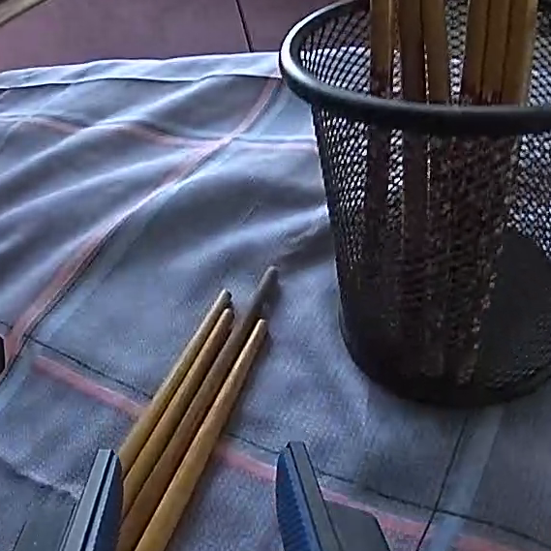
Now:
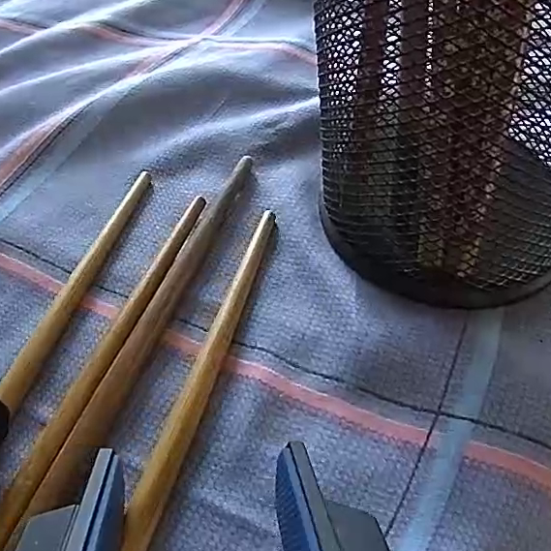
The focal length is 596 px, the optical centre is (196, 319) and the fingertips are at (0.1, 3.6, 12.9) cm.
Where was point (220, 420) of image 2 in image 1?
[247, 518]
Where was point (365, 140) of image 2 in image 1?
[374, 261]
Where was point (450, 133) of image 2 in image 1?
[449, 252]
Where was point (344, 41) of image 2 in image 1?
[350, 171]
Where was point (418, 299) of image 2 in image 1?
[424, 402]
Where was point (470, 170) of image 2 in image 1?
[467, 285]
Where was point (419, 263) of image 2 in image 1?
[423, 373]
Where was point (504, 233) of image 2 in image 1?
[500, 340]
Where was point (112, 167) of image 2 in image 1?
[152, 277]
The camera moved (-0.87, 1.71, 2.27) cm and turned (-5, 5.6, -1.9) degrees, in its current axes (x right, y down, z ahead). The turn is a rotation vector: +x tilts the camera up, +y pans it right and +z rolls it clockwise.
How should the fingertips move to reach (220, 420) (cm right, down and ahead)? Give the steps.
Same point in image 1: (247, 518)
Lens distortion: too large to triangulate
Depth by eye ≈ 13.8 cm
Right of the camera = (x − centre x) × depth ÷ focal length = (220 − 196) × 13.8 ÷ 596 = 0.6 cm
Down from the camera = (y − centre y) × depth ÷ focal length = (420 − 319) × 13.8 ÷ 596 = 2.3 cm
From the fingertips = (right, down, depth) − fingertips = (0.6, 2.3, 13.8) − (0.1, 3.6, 12.9) = (0.5, -1.3, 0.9) cm
Is that point where the fingertips would close? maybe
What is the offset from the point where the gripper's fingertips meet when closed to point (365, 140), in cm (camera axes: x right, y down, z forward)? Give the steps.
Same point in image 1: (374, 261)
Lens distortion: too large to triangulate
Depth by eye ≈ 13.1 cm
Right of the camera ≈ 4.0 cm
Down from the camera ≈ -4.2 cm
From the fingertips = (right, down, depth) − fingertips = (4.0, -4.2, 13.1) − (0.1, 3.6, 12.9) = (3.9, -7.8, 0.2) cm
Is that point where the fingertips would close? no
